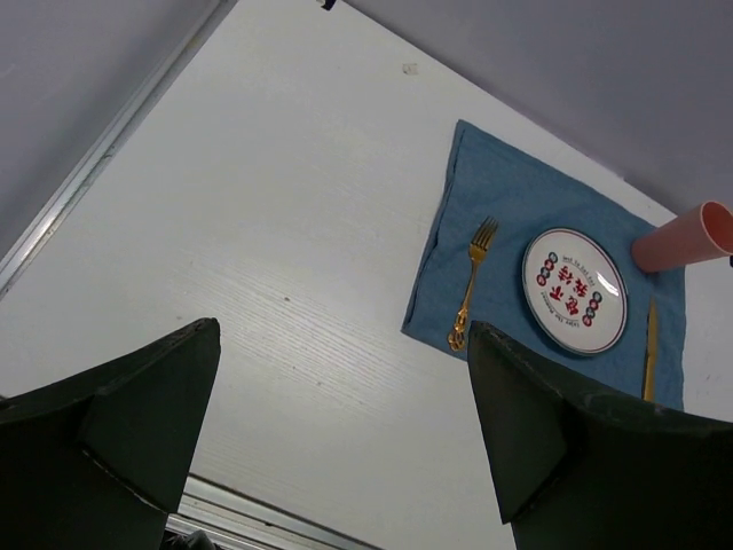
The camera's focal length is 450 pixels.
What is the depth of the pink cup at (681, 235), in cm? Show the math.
Actual size ≈ 7.3 cm
Edges: (678, 217), (688, 263)
Apparent size = √((688 - 678)² + (263 - 217)²) = 47 px
Depth = focal length · actual size / apparent size = 450 · 7.3 / 47 = 69.9 cm
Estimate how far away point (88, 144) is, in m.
0.518
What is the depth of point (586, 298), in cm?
68.7
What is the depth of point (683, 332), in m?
0.740
